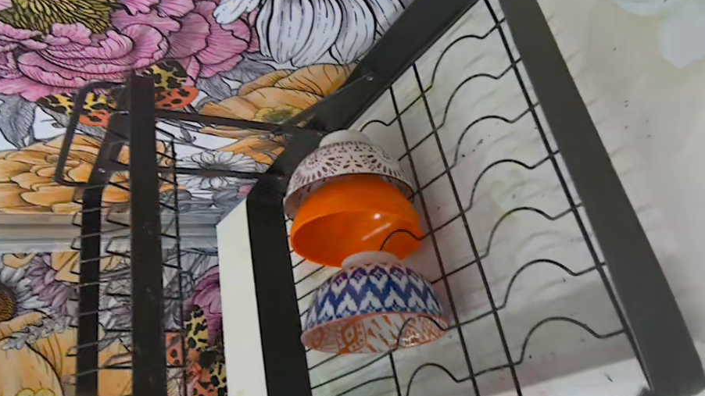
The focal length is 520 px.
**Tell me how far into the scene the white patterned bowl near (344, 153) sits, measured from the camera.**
Estimated at 431mm.

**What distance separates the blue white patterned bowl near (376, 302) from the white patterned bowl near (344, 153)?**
Looks like 115mm.

